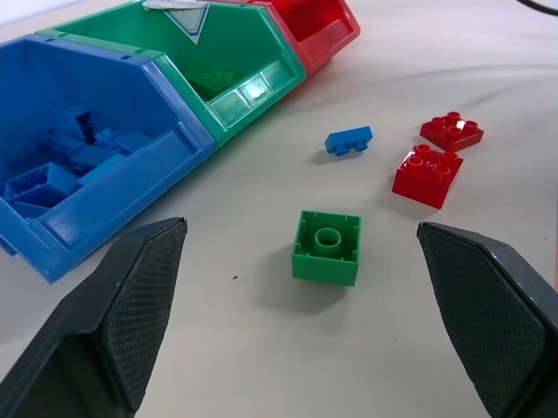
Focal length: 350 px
Query: How much jaw opening does the red block at pixel x=425, y=176 require? In centimetres, please. Number only.
Result: 3.2
Query: Out of the blue block at pixel x=340, y=143 and the green block at pixel x=326, y=248, which is closer in?
Result: green block
Query: depth check: the red block at pixel x=425, y=176 vs the blue bin at pixel x=99, y=134, which is farther
Result: blue bin
